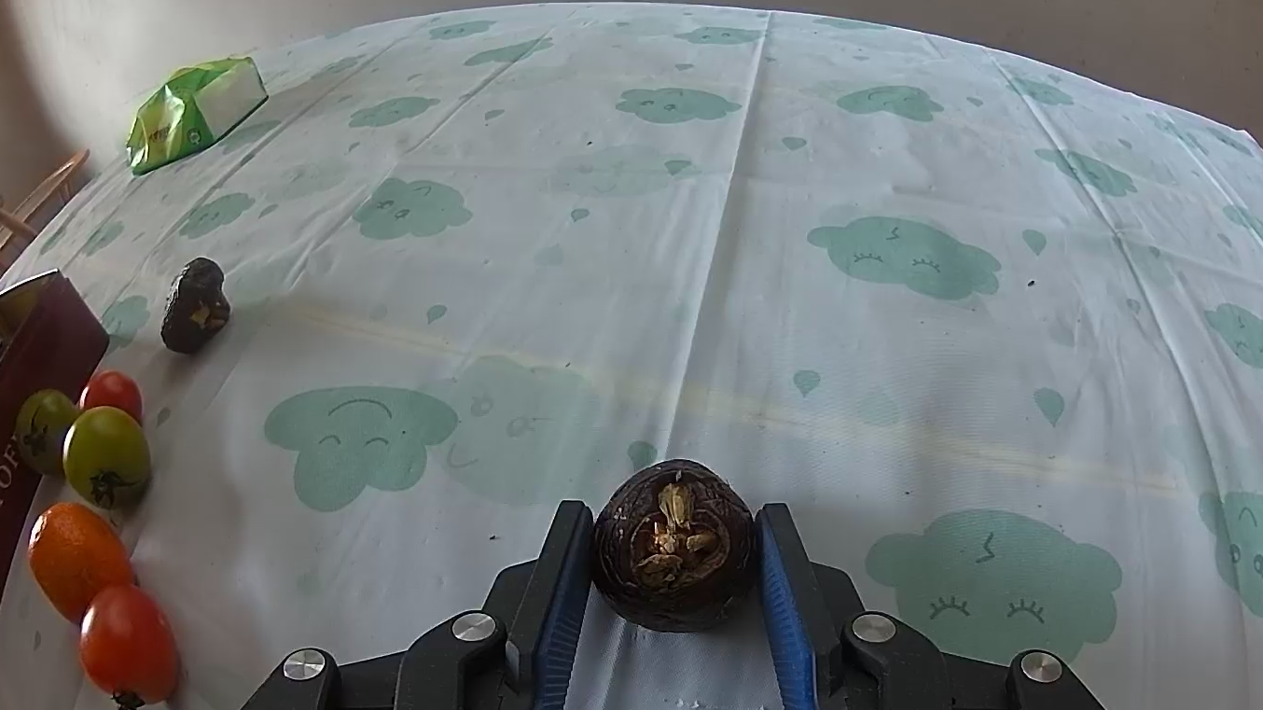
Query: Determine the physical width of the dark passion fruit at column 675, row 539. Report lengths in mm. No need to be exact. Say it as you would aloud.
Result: Thirty-four millimetres.
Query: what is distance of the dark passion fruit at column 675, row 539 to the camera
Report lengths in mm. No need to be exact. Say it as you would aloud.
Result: One hundred six millimetres.
